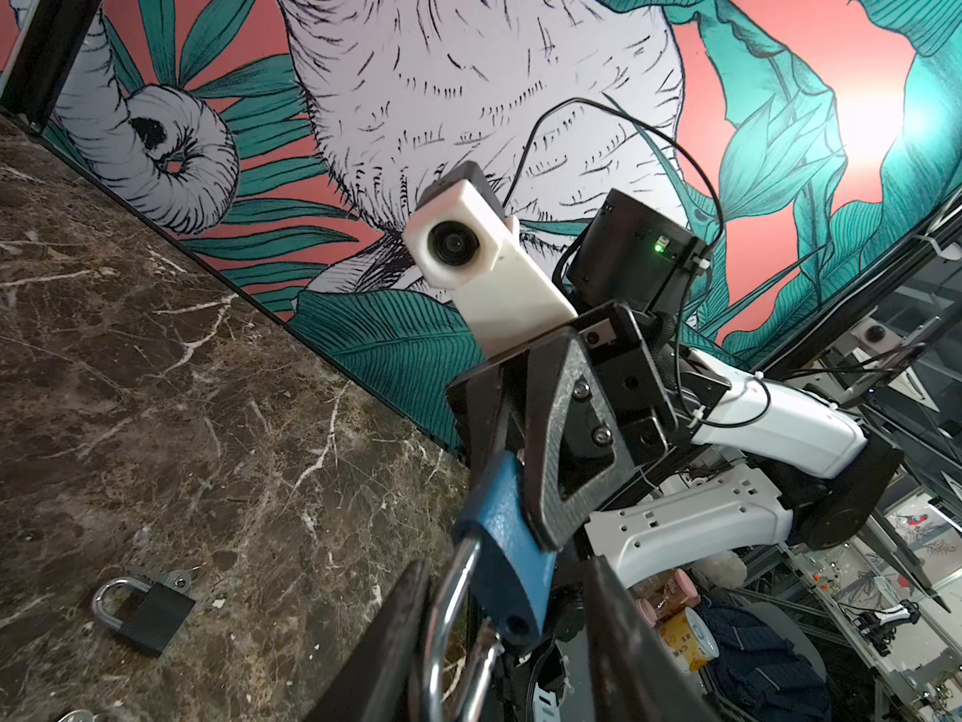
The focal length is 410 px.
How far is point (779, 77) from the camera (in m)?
0.532
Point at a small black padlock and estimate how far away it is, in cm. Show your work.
Location: (161, 612)
Edges: (105, 583), (175, 632)
Apparent size = √((175 - 105)² + (632 - 583)²) = 85 px
True size ≈ 5.3 cm
Depth = focal length × true size / apparent size = 410 × 5.3 / 85 = 25.6 cm
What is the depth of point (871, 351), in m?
0.644
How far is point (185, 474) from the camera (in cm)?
33.2
